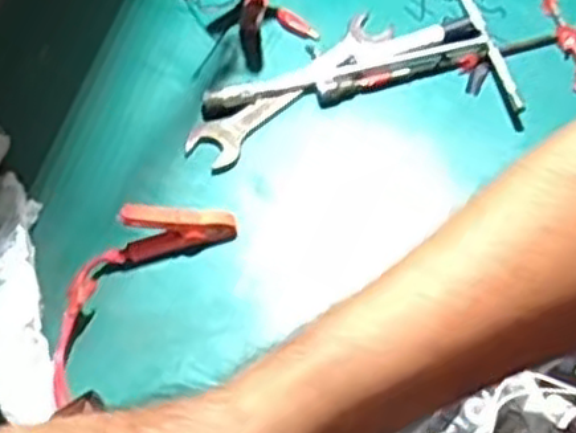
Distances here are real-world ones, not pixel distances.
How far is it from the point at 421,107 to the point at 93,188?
1.032 ft

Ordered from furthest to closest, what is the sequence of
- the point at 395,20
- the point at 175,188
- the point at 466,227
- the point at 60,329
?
the point at 395,20 > the point at 175,188 > the point at 60,329 > the point at 466,227

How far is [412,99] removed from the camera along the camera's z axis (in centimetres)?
86.1

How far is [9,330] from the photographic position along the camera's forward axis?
741 millimetres

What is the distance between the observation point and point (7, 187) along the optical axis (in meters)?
0.800

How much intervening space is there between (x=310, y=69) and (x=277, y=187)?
0.401 ft

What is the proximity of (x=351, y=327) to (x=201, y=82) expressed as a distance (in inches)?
23.09

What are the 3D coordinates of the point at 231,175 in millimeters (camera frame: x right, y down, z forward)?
(-52, -37, 829)

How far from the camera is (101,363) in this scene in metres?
0.743

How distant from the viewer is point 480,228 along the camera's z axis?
348mm

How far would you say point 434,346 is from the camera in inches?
13.00

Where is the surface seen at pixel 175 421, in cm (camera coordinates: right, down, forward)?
(-3.8, 6.9, 30.8)

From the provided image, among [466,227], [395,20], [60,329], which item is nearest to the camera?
[466,227]

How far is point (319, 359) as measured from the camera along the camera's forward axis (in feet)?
1.035

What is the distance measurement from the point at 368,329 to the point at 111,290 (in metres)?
0.487

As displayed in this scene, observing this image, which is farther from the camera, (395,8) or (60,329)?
(395,8)

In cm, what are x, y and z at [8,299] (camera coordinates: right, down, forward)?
(-22.6, 6.7, 74.6)

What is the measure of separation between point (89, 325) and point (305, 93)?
0.286 meters

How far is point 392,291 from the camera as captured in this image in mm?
338

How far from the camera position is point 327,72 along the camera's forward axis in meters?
0.856

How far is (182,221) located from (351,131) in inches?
7.76

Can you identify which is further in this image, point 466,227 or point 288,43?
point 288,43

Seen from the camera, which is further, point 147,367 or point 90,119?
point 90,119
